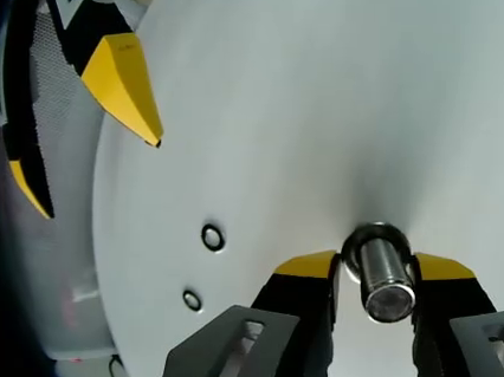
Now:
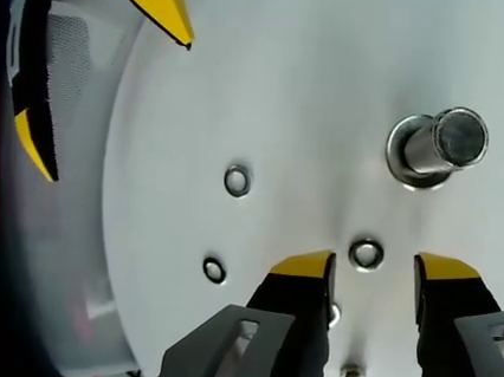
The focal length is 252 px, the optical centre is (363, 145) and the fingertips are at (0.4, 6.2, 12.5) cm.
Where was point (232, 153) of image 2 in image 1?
[210, 208]
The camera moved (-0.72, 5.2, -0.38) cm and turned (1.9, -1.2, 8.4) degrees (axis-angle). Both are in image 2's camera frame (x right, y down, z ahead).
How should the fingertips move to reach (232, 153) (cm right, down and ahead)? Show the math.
Match in image 1: (210, 208)
Lens distortion: too large to triangulate
Estimated depth ≈ 13.2 cm
Right of the camera ≈ -7.6 cm
Down from the camera ≈ 0.5 cm
Offset = (right, down, depth) - fingertips = (-7.6, 0.5, 13.2) - (0.4, 6.2, 12.5) = (-8.0, -5.7, 0.7) cm
Would closing now pinch that exact spot? no
